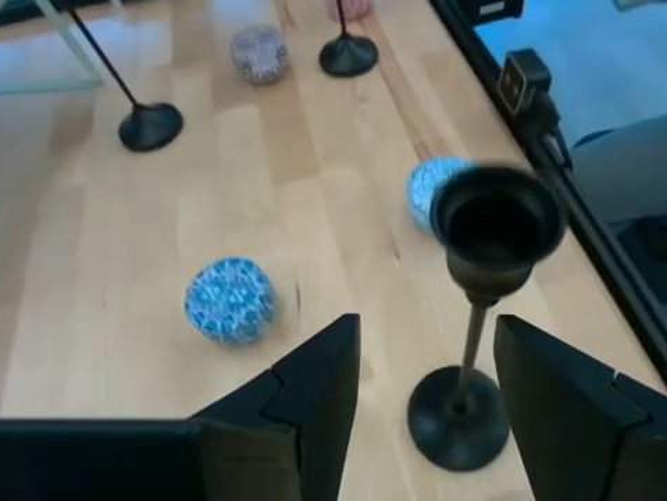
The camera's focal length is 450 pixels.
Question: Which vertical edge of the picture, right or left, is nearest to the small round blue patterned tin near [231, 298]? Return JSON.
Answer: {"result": "left"}

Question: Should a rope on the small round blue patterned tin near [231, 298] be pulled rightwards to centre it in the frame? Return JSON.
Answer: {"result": "yes"}

